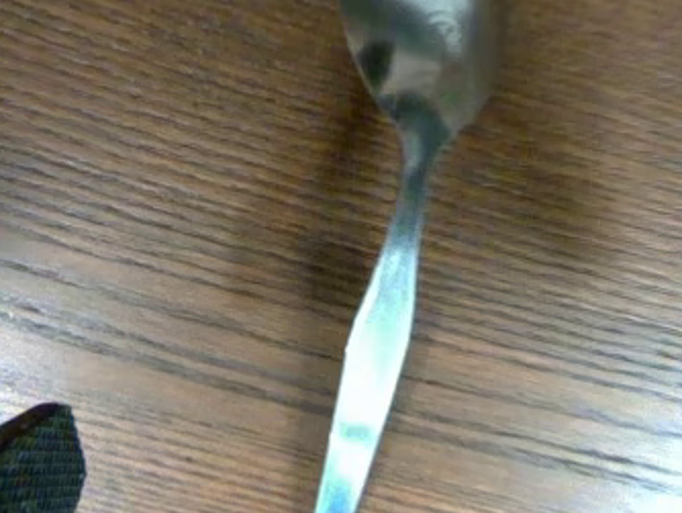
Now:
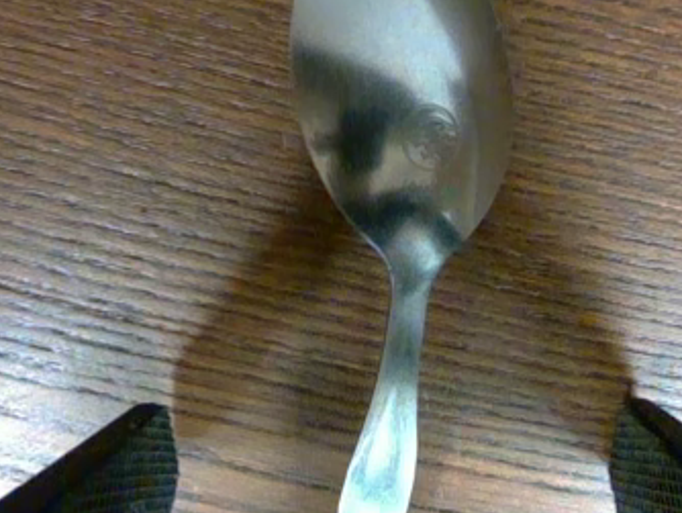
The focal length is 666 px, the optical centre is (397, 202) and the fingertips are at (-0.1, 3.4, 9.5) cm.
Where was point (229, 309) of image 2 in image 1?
[262, 195]
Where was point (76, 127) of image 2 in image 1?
[145, 30]
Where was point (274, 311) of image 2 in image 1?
[298, 197]
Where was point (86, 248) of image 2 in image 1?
[143, 135]
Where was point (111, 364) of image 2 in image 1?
[155, 239]
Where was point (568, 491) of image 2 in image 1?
[535, 367]
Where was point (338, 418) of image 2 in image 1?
[343, 294]
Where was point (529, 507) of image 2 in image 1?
[502, 381]
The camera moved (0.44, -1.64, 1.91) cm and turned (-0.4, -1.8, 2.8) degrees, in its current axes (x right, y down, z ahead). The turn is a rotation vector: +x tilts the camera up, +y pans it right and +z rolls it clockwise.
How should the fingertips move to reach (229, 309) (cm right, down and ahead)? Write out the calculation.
In image 1: (262, 195)
Lens distortion: small
With the camera's turn undone = (262, 195) rotated by (0.4, 1.8, -2.8) degrees = (283, 196)
Disparity in y = 196 - 309 = -113 px
Pixels from centre = 196 - 202 = -6 px
Depth = (focal length * move down - pixels from centre * move ahead) / disparity = (666 * (-1.64) - (-6) * 1.91) / (-113) = (-1092.24 - (-11.46)) / (-113) = -1080.78 / (-113) = 9.6 cm
Right of the camera = (x - centre x) * depth / focal length = (229 - 397) * 9.6 / 666 = -2.4 cm
Down from the camera = (y - centre y) * depth / focal length = (309 - 202) * 9.6 / 666 = 1.5 cm
From the fingertips = (right, down, depth) - fingertips = (-2.4, 1.5, 9.6) - (-0.1, 3.4, 9.5) = (-2.3, -1.9, 0.1) cm
Between the fingers? maybe
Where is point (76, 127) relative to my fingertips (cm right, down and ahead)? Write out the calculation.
In image 1: (145, 30)
Lens distortion: small
With the camera's turn undone = (145, 30) rotated by (0.4, 1.8, -2.8) degrees = (160, 39)
Disparity in y = 39 - 127 = -88 px
Pixels from centre = 39 - 202 = -163 px
Depth = (focal length * move down - pixels from centre * move ahead) / disparity = (666 * (-1.64) - (-163) * 1.91) / (-88) = (-1092.24 - (-311.33)) / (-88) = -780.91 / (-88) = 8.9 cm
Right of the camera = (x - centre x) * depth / focal length = (76 - 397) * 8.9 / 666 = -4.3 cm
Down from the camera = (y - centre y) * depth / focal length = (127 - 202) * 8.9 / 666 = -1.0 cm
From the fingertips = (right, down, depth) - fingertips = (-4.3, -1.0, 8.9) - (-0.1, 3.4, 9.5) = (-4.2, -4.4, -0.6) cm
Between the fingers? no
